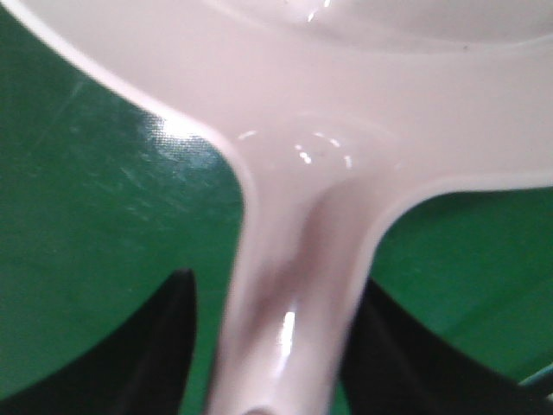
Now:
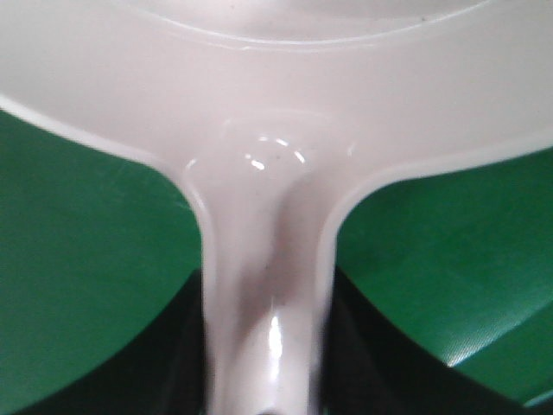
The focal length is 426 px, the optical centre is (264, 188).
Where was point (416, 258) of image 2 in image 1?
hidden
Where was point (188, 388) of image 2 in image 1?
on the gripper
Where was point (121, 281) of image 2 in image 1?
[29, 265]
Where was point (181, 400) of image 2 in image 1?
on the gripper
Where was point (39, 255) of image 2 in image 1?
out of view
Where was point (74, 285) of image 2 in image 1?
out of view
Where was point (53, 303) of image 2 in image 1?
out of view
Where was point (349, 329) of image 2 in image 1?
on the gripper
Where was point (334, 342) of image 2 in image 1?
on the gripper
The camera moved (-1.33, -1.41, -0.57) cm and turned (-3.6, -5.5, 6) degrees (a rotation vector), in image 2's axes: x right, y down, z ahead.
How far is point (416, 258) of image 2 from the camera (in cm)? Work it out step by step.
Same point in image 1: hidden, so can't triangulate
Estimated depth ≈ 17.9 cm
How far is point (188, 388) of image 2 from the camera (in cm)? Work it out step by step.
Same point in image 1: it moves with the camera, so can't triangulate
Estimated depth ≈ 6.5 cm
